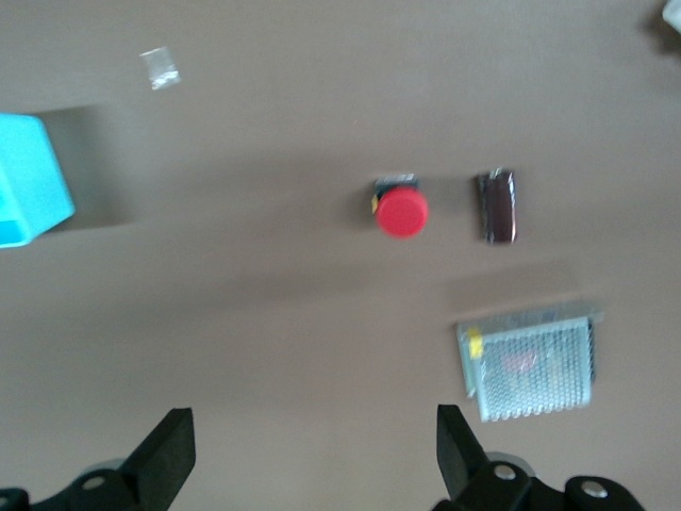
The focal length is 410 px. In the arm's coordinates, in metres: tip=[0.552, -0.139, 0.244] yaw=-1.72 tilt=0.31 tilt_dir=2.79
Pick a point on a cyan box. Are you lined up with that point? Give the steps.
Cyan box: pixel (27, 180)
Where the gripper would land: (348, 225)
Error right in the picture ≈ -0.272 m
Error up in the picture ≈ 0.056 m
Picture right, in the arm's axes = (cos(yaw), sin(yaw)) = (cos(-1.72), sin(-1.72)) = (-0.149, -0.989)
Picture up, in the arm's axes = (-sin(yaw), cos(yaw)) = (0.989, -0.149)
Move = error right · picture right + error up · picture up = -0.272 · (-0.149, -0.989) + 0.056 · (0.989, -0.149) = (0.096, 0.261) m
New position = tip + move = (0.552, -0.139) + (0.096, 0.261) = (0.648, 0.122) m
Length of the move = √(0.096² + 0.261²) = 0.278 m
Lined up (within 0.02 m)? 0.278 ≥ 0.02, so no
